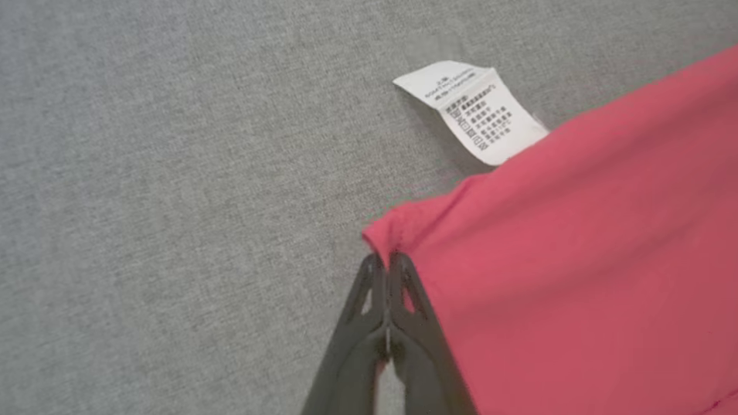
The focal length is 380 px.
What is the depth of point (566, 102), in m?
0.167
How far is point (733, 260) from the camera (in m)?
0.171
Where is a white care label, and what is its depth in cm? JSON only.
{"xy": [460, 88], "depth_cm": 15.0}
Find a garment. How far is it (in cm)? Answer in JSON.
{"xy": [649, 266], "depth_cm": 16.4}
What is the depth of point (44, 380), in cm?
12.3
